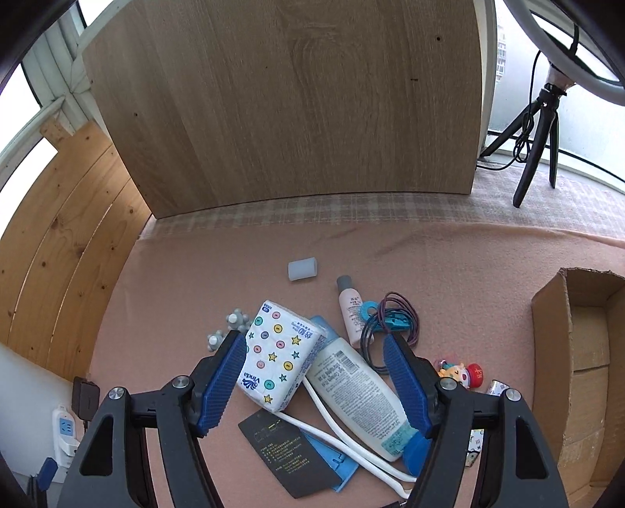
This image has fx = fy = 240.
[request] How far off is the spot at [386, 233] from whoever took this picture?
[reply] 235 millimetres
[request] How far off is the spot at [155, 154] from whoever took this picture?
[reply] 292 millimetres
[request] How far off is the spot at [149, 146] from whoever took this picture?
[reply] 279 millimetres
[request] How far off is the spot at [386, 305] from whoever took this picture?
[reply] 198 millimetres
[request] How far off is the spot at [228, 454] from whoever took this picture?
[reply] 157 millimetres
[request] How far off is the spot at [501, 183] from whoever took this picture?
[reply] 240 millimetres
